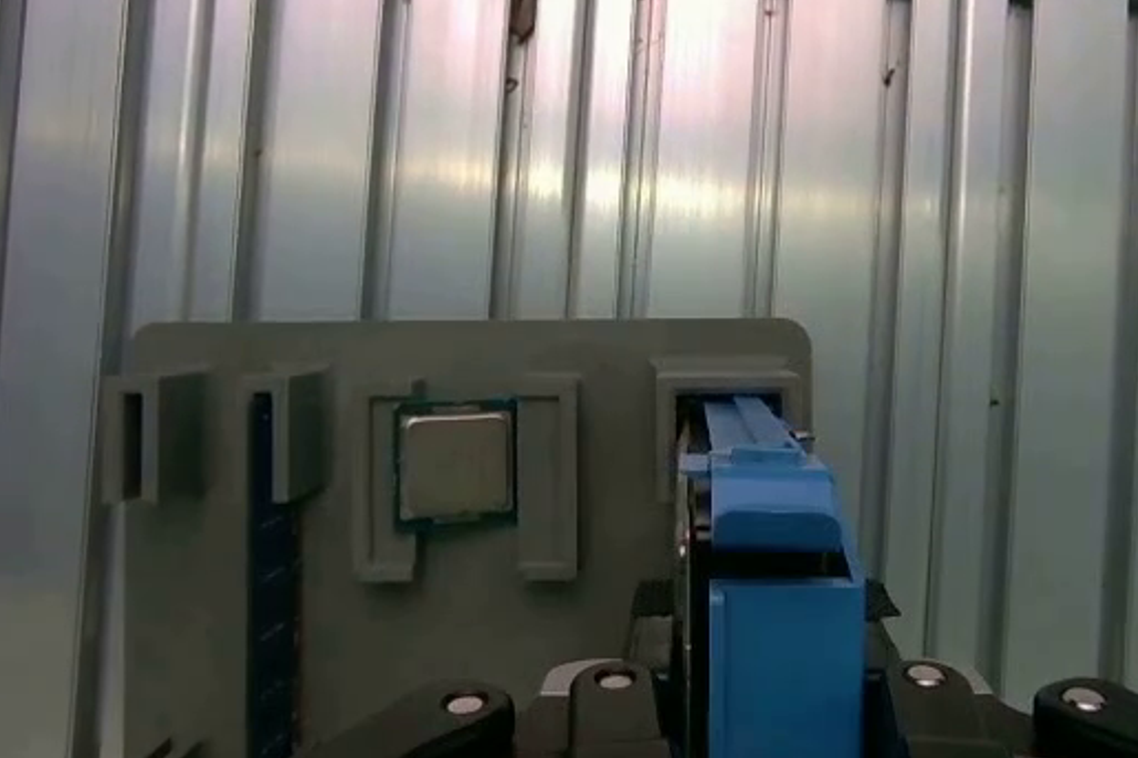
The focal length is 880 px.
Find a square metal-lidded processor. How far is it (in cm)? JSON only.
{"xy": [451, 447], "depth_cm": 25.7}
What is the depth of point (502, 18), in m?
0.279
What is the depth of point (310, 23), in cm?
27.7
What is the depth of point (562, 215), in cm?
27.7
